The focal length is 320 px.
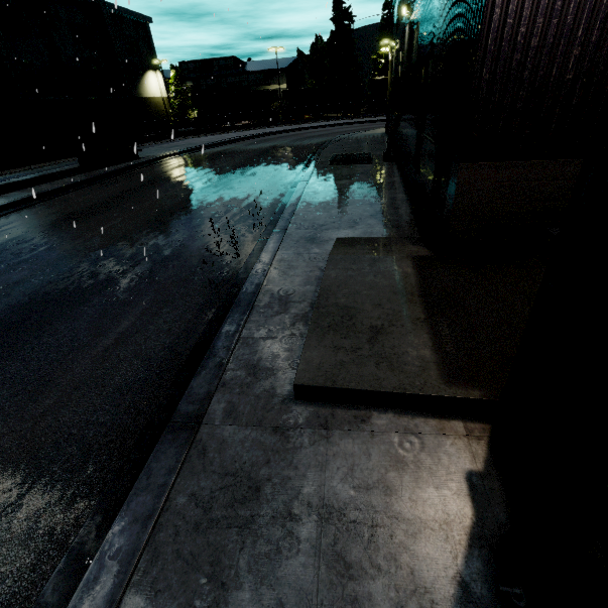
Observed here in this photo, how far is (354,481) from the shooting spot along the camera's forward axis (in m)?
2.64

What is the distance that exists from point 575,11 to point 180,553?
668 centimetres

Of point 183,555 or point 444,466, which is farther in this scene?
point 444,466

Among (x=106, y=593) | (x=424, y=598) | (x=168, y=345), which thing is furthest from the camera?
(x=168, y=345)

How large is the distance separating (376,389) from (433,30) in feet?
27.5

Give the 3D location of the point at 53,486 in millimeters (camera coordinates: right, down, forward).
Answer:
(-2338, 1703, 3103)

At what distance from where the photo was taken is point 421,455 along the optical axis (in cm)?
278

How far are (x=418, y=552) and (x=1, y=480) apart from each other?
3821 mm

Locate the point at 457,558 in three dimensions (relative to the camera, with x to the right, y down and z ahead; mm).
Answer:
(1022, 1687, 2166)

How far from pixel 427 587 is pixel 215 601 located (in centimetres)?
134

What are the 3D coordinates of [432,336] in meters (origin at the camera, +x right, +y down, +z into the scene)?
(1.49, 0.37, 3.74)

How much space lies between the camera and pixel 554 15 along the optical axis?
3683 mm

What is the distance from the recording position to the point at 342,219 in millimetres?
8265

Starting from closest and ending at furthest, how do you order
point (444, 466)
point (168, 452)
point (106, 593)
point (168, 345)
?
point (106, 593), point (444, 466), point (168, 452), point (168, 345)

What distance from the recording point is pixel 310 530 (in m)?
2.38

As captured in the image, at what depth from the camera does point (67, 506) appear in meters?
2.94

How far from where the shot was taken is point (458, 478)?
2.60 metres

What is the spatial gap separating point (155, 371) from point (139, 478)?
5.72 feet

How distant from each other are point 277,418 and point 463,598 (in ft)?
6.10

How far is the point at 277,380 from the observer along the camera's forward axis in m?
3.65

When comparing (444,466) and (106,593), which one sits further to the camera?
(444,466)

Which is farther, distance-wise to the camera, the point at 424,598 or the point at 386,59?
the point at 386,59

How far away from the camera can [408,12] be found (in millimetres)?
12411
